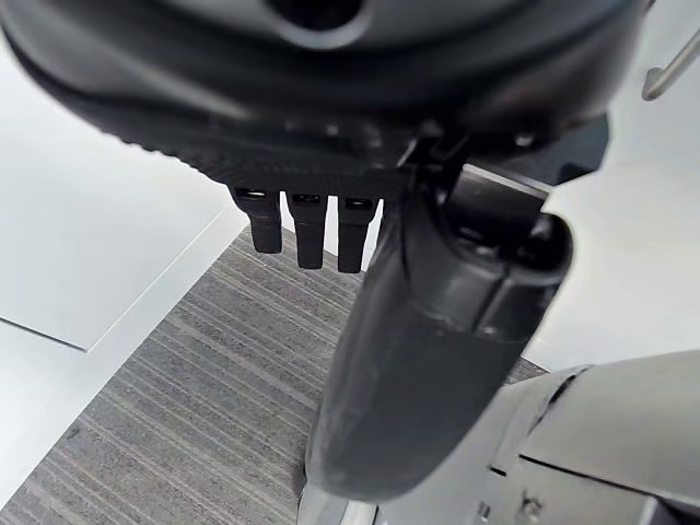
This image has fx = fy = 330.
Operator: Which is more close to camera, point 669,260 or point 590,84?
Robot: point 590,84
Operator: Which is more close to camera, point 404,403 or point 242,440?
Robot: point 404,403
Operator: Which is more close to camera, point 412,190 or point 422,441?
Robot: point 412,190
